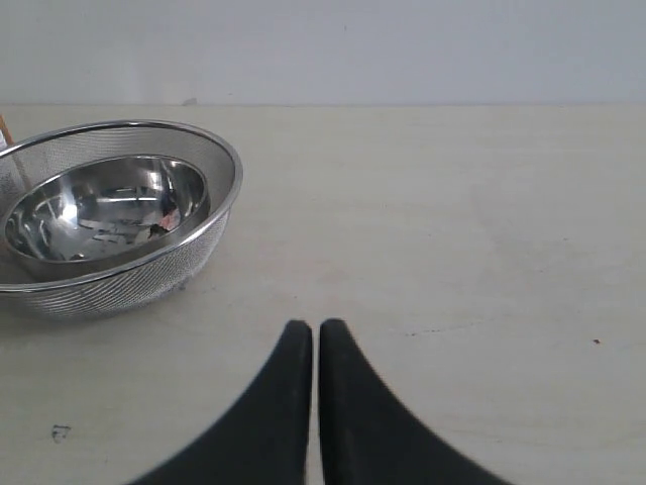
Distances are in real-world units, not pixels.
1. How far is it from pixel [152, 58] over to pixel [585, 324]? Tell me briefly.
About 59 cm apart.
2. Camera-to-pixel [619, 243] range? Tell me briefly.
Close to 40 cm.
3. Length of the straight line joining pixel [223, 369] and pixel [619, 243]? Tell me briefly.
32 cm
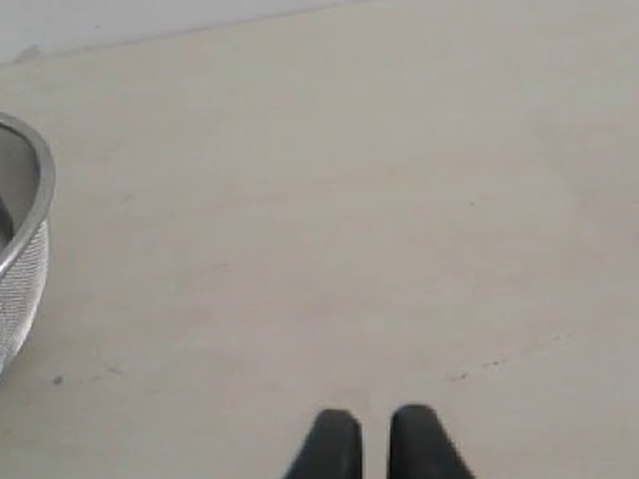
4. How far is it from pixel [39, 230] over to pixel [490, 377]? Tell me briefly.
About 18 cm apart.
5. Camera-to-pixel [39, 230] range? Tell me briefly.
Close to 34 cm.
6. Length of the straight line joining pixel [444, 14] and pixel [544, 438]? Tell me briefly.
38 cm
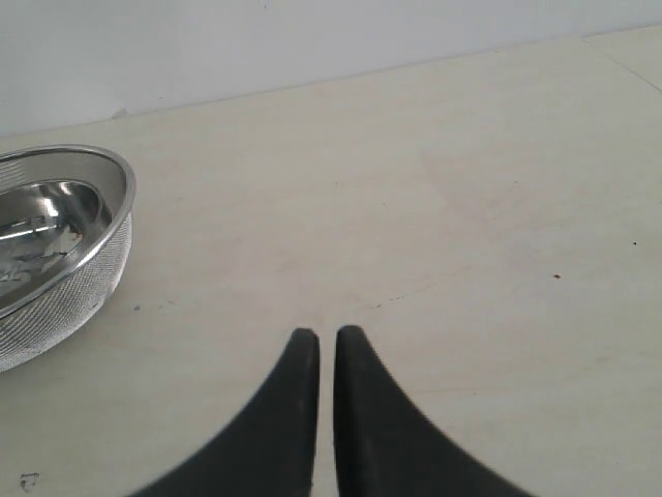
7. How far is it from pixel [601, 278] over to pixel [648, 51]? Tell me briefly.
About 40 cm apart.
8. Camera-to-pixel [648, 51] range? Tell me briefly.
Close to 58 cm.
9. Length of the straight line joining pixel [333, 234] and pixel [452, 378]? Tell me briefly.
16 cm
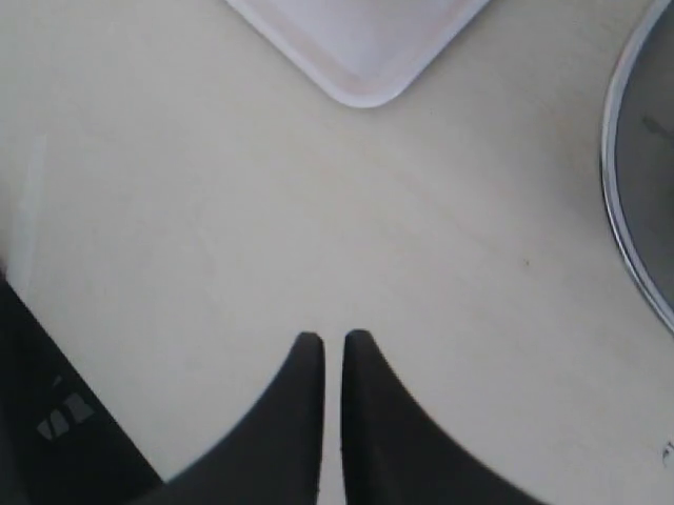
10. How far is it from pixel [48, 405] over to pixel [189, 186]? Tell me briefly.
About 18 cm apart.
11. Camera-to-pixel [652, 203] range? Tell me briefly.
Close to 25 cm.
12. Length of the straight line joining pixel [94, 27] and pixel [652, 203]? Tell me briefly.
36 cm
